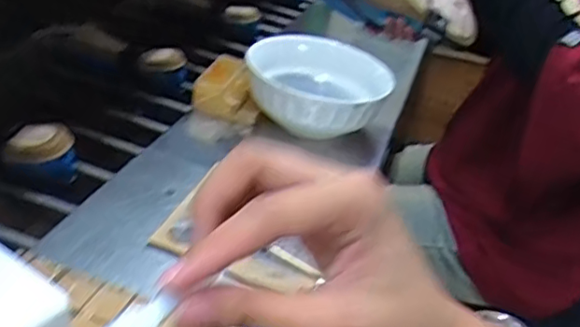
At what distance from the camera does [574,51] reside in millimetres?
540

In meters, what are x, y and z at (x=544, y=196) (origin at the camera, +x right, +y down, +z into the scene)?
(0.289, 0.037, 0.668)

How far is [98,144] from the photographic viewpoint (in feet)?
2.36

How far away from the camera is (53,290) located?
312mm

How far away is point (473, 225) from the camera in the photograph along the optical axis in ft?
2.46

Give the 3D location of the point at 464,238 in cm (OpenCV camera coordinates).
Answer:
(22.6, 9.7, 76.4)

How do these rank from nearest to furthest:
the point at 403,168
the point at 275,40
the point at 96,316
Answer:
1. the point at 96,316
2. the point at 275,40
3. the point at 403,168

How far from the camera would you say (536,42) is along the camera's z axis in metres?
0.61

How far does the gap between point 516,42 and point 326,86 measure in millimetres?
258

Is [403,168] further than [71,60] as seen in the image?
Yes

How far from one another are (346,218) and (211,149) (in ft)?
1.45

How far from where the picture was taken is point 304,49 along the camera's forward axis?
785mm

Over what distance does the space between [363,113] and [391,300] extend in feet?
1.46

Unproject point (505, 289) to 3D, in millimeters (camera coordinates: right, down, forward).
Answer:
(289, 168, 790)

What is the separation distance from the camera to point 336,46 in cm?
78.6

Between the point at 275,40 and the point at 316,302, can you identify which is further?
the point at 275,40

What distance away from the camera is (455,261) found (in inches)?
30.66

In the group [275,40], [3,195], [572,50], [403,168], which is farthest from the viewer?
[403,168]

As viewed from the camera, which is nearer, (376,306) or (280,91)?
(376,306)

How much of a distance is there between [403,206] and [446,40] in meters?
0.25

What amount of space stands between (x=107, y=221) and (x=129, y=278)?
83mm

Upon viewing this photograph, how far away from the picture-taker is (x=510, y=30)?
23.94 inches

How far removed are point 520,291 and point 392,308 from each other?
0.63m
